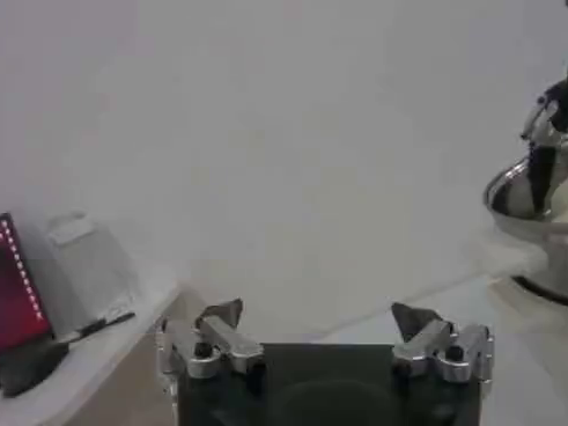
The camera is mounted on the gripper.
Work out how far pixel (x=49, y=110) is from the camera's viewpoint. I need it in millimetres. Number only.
695
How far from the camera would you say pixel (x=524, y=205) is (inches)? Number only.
16.6
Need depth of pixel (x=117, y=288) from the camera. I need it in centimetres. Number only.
73.1
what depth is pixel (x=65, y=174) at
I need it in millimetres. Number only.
721
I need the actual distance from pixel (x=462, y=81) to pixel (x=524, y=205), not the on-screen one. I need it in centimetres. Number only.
26.0
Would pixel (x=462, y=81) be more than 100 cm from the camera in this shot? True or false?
false
